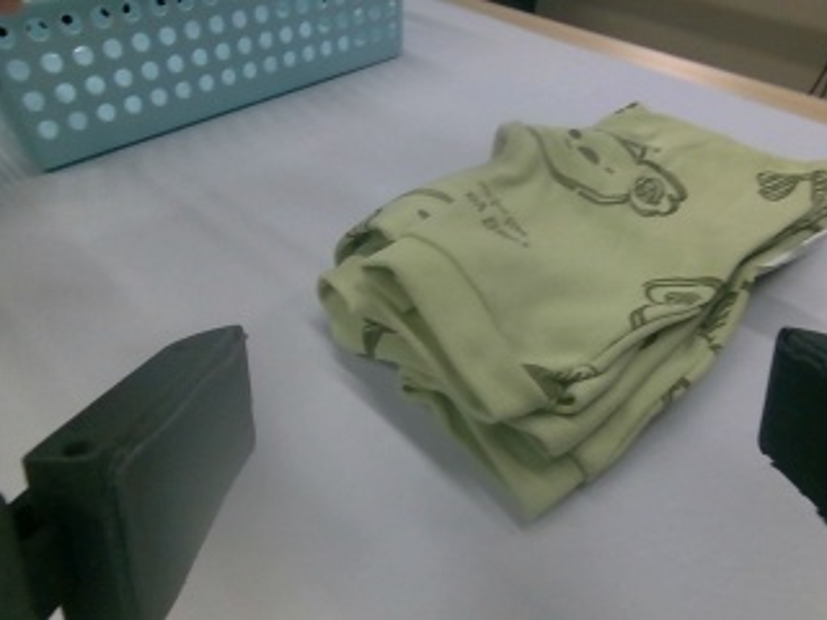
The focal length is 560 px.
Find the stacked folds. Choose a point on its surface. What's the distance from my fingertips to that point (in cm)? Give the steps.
Where the fingertips would meet: pixel (498, 342), depth ≈ 11.2 cm
Stacked folds: pixel (580, 311), depth ≈ 19.1 cm
Forward = object depth − fingertip depth = 19.1 − 11.2 = 7.9 cm
Right of the fingertips ≈ 3.4 cm
Down from the fingertips ≈ -0.6 cm
Straight-line distance = √(forward² + right² + down²) = √(7.9² + 3.4² + (-0.6)²) = 8.6 cm
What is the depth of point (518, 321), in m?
0.182
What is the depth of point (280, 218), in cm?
28.0
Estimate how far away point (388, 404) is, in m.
0.199
